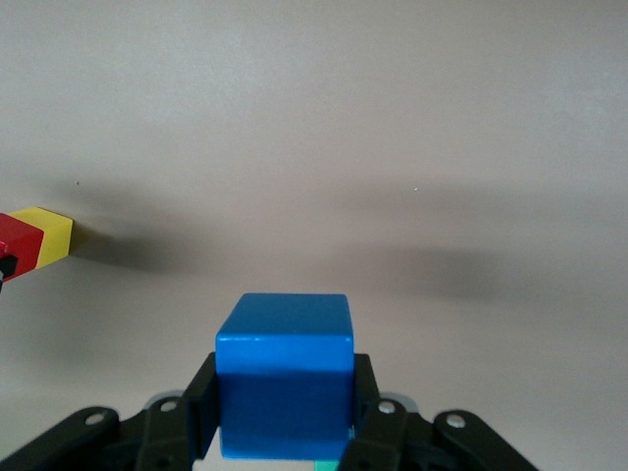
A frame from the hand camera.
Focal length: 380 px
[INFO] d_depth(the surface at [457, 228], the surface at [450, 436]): 0.317 m
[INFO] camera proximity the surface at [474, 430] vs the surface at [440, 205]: the surface at [474, 430]
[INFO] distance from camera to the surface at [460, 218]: 0.414 m
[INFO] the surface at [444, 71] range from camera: 0.374 m
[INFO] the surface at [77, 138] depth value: 0.423 m
